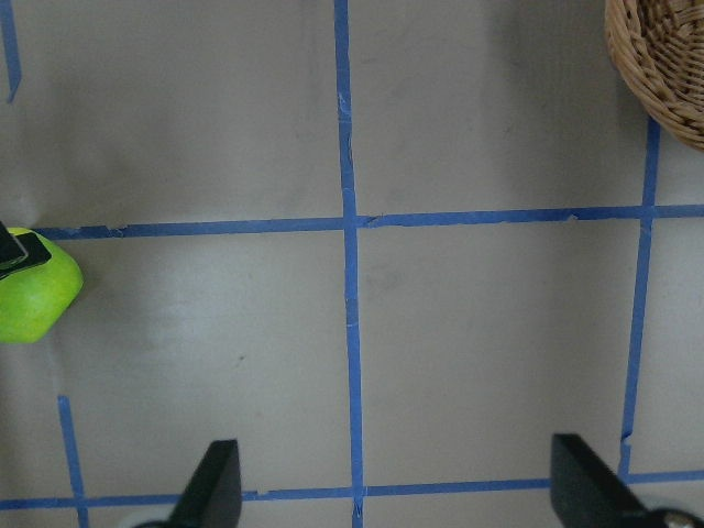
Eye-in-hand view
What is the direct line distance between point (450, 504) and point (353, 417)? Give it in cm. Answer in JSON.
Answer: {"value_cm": 12.3}
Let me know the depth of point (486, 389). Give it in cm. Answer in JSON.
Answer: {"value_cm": 43.6}
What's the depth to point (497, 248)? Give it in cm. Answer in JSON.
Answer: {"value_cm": 40.9}
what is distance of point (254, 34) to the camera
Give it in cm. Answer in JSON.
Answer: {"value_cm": 37.1}
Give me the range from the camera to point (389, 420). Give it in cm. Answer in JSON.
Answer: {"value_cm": 44.0}
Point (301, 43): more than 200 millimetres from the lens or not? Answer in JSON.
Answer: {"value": true}
